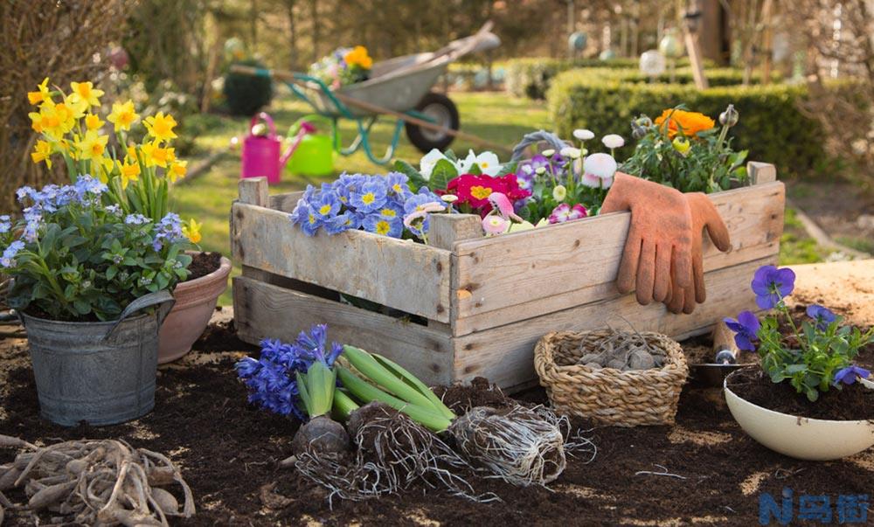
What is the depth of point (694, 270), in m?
3.213
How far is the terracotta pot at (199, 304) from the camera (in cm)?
314.6
